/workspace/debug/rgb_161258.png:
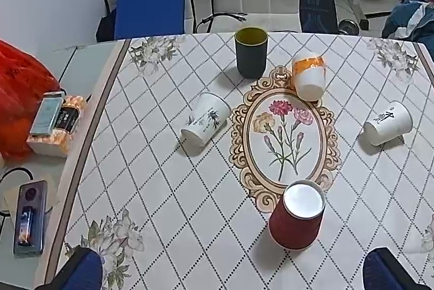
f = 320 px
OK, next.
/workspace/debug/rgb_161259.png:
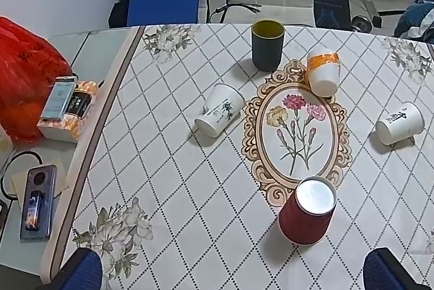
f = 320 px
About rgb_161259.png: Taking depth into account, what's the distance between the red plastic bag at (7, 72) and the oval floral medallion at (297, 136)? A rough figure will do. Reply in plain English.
I get 64 cm.
